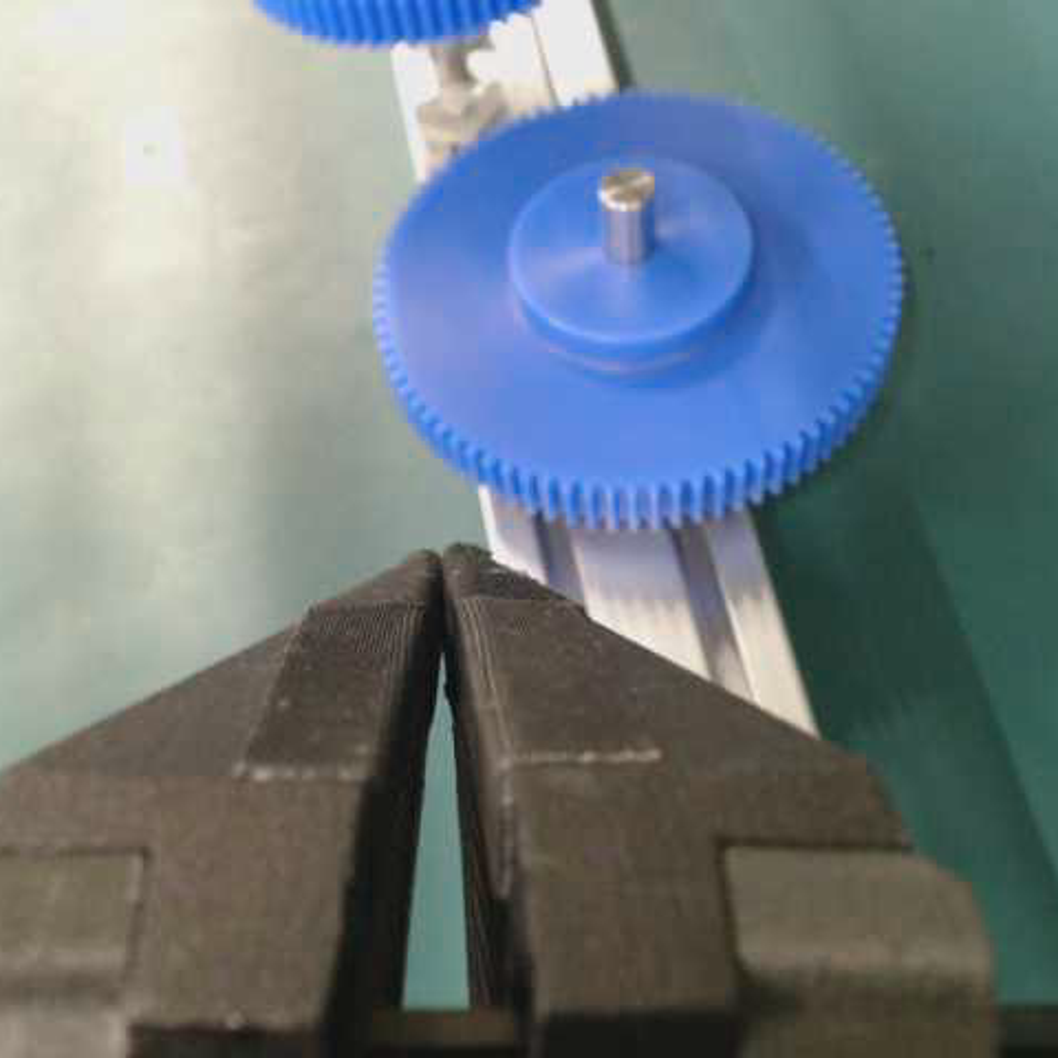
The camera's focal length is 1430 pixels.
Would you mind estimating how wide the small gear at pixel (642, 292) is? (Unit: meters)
My estimate is 0.117 m.

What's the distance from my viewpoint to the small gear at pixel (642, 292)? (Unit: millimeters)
Its depth is about 311 mm.

